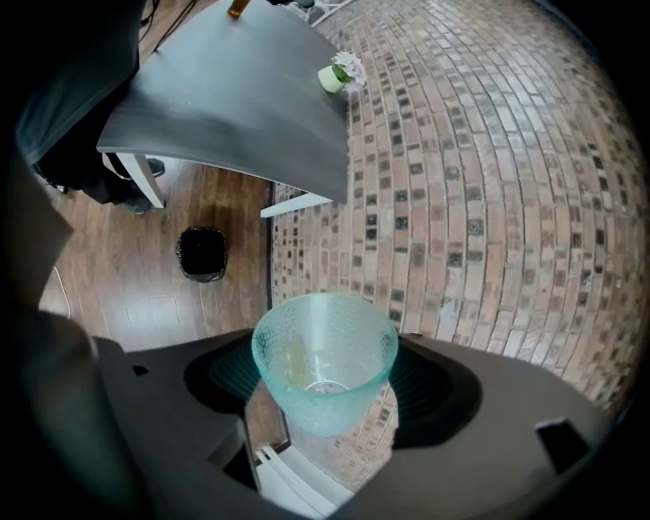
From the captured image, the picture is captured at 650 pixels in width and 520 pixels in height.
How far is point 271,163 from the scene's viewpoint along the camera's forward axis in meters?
0.380

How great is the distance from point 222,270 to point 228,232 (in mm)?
362

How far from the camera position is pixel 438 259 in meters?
0.423

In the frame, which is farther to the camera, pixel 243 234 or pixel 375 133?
pixel 243 234

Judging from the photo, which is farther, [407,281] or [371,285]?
[371,285]

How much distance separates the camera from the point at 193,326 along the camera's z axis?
2.641 ft

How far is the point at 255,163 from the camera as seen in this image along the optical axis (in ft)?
1.138

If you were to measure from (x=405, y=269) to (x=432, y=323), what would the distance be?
20.8cm

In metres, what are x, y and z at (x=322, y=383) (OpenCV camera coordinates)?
(-0.003, 0.104, 0.104)

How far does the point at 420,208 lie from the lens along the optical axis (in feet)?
1.484

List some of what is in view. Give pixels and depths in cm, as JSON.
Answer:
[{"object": "translucent pale green cup", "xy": [325, 361], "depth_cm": 10.5}, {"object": "bin", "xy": [201, 252], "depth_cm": 72.7}]

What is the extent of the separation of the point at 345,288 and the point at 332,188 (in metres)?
0.431

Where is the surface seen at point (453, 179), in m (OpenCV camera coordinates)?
(0.404, -0.243, 0.371)

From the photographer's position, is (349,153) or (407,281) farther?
(349,153)

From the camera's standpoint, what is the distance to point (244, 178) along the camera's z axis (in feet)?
3.239

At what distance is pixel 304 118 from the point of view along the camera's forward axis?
44.0 cm

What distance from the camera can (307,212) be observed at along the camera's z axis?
836mm

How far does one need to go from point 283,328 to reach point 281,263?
97.6 centimetres
